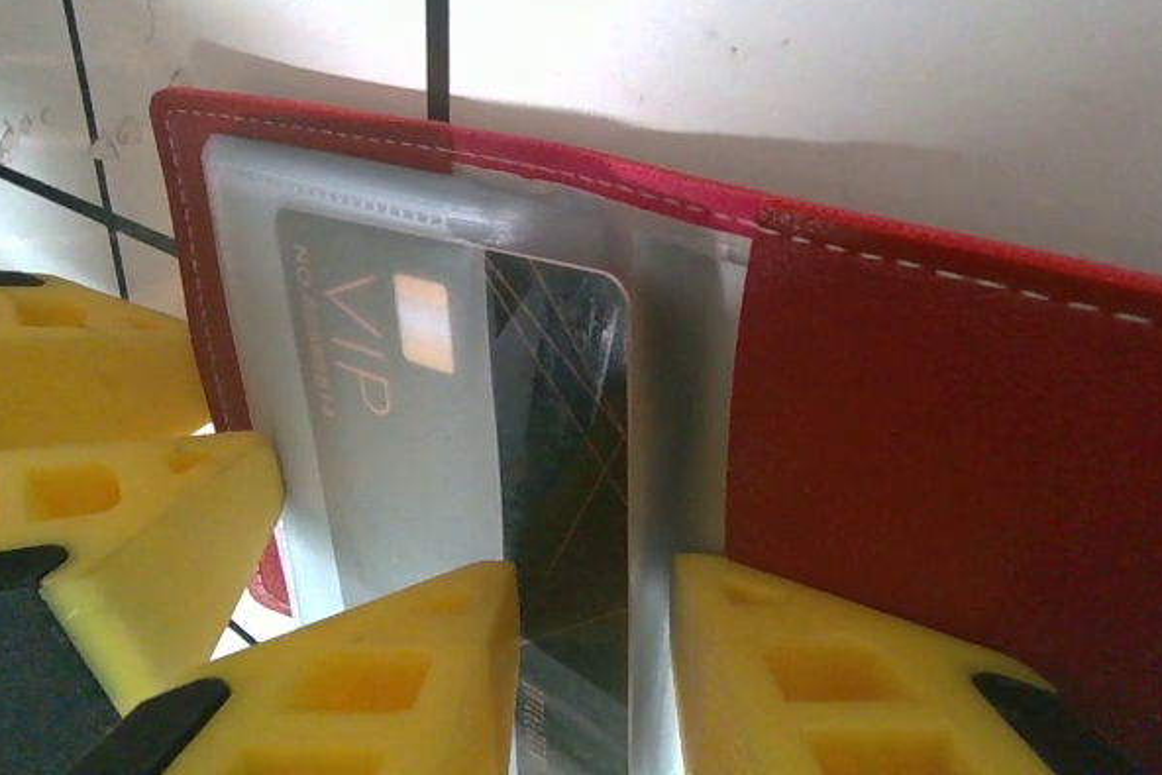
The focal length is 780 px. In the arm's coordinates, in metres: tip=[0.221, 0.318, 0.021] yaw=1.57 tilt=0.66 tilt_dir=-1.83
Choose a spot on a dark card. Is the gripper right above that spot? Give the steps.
Dark card: pixel (568, 422)
Where the gripper would land: (593, 598)
Gap right in the picture ≈ -0.001 m
Gap up in the picture ≈ 0.023 m
Picture right, in the arm's axes = (cos(yaw), sin(yaw)) = (cos(1.57), sin(1.57)) = (0.001, 1.000)
Picture up, in the arm's axes = (-sin(yaw), cos(yaw)) = (-1.000, 0.001)
Move = gap right * picture right + gap up * picture up = -0.001 * (0.001, 1.000) + 0.023 * (-1.000, 0.001) = (-0.023, -0.001) m
Target = tip + move = (0.221, 0.318) + (-0.023, -0.001) = (0.198, 0.317) m
Distance to move = sqrt((-0.023)^2 + (-0.001)^2) = 0.023 m
Lined up (within 0.02 m)? 0.023 >= 0.02, so no
